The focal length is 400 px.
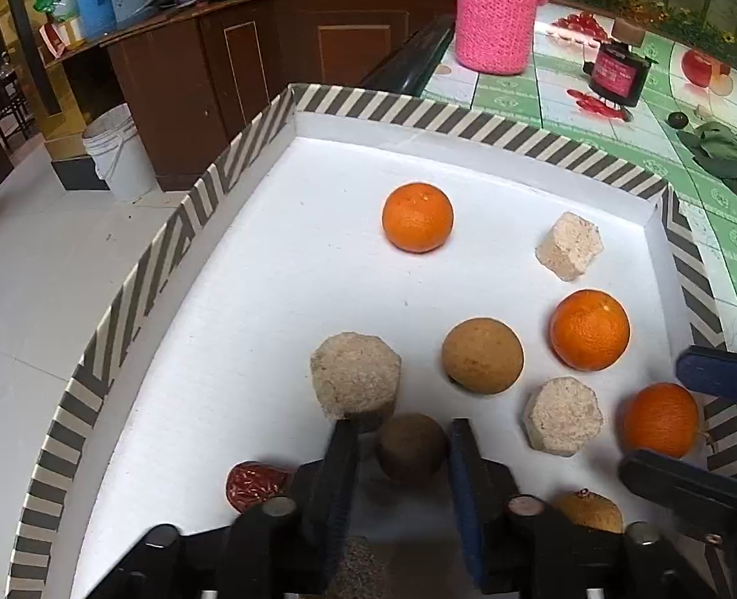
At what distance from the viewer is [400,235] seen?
16.2 cm

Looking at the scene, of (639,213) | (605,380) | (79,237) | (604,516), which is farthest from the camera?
(79,237)

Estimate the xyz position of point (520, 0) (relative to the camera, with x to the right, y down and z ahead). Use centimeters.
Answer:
(12.6, -27.1, 26.2)

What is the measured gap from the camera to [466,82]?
317 millimetres

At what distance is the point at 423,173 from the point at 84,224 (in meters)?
1.873

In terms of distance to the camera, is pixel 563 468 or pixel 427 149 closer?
pixel 563 468

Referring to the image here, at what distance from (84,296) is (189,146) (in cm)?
67.6

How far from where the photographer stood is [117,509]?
10.5 centimetres

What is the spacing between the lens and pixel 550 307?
15.9 cm

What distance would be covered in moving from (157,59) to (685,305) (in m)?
1.461

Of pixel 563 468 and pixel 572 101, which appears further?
pixel 572 101

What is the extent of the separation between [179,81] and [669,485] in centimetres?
146.6

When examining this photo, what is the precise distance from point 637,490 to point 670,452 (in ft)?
0.098

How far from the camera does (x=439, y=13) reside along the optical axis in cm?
91.4

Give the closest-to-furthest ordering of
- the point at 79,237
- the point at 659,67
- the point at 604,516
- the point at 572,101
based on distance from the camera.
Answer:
1. the point at 604,516
2. the point at 572,101
3. the point at 659,67
4. the point at 79,237

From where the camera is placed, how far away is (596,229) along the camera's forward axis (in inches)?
6.53

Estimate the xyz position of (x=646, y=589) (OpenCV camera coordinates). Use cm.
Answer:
(4.7, 4.9, 4.1)

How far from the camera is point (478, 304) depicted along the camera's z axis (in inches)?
6.26

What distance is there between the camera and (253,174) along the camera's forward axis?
7.36 inches

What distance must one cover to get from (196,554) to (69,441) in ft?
0.219

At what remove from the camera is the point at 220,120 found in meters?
1.208

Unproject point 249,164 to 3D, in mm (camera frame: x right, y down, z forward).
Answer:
(-58, -66, 181)
